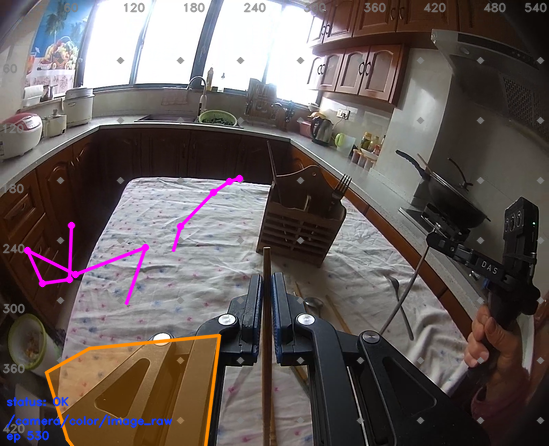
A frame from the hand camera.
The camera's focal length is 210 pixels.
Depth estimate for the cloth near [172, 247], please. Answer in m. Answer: Approximately 0.38 m.
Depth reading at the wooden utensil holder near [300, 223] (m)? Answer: Approximately 0.39 m.
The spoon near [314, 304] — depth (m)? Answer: Approximately 0.34 m.
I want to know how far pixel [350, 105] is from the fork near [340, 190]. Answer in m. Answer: Approximately 1.66 m.
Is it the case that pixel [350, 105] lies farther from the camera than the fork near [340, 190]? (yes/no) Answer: Yes.
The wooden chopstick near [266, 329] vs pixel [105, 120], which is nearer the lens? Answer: The wooden chopstick near [266, 329].
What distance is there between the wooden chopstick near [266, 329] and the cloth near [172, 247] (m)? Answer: Approximately 0.33 m.
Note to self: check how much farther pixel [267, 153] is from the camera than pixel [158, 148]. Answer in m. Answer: Approximately 0.23 m.
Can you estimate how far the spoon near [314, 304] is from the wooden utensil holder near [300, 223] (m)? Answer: Approximately 0.15 m.
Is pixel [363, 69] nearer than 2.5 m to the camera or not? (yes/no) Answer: Yes.
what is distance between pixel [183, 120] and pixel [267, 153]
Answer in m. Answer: Approximately 0.76 m.
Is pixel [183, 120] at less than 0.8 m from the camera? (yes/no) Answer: No.
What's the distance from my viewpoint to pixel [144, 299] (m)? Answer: Approximately 0.27 m.
